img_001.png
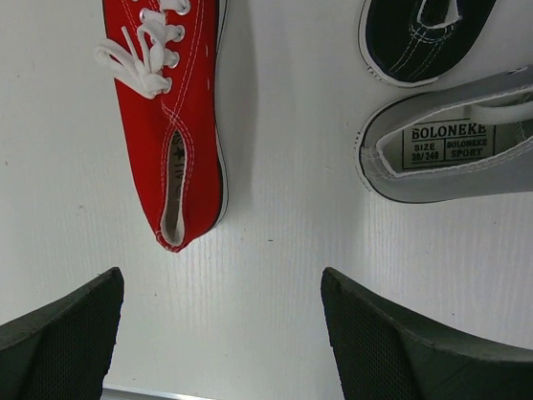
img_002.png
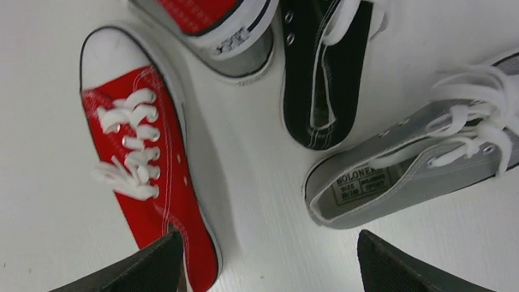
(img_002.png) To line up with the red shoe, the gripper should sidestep left.
